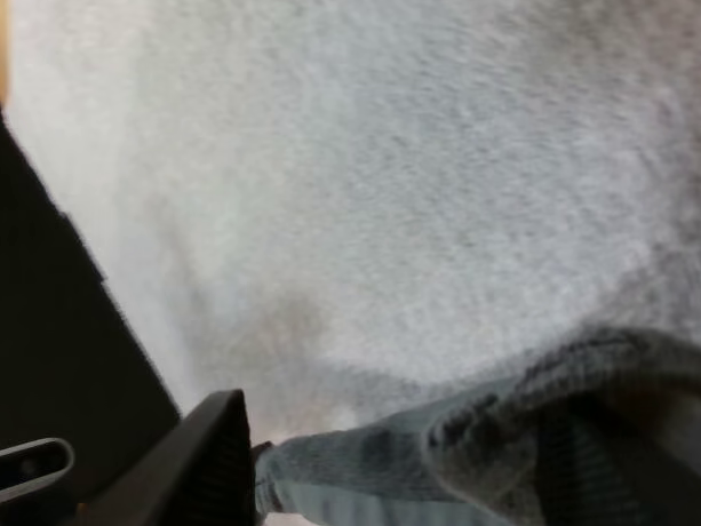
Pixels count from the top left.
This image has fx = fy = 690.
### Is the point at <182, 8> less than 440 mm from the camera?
Yes.

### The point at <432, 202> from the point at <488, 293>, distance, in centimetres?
3.5 cm.

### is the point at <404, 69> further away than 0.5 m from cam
No.

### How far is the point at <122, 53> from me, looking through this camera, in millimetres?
376 mm.

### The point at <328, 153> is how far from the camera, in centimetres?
26.6 cm.

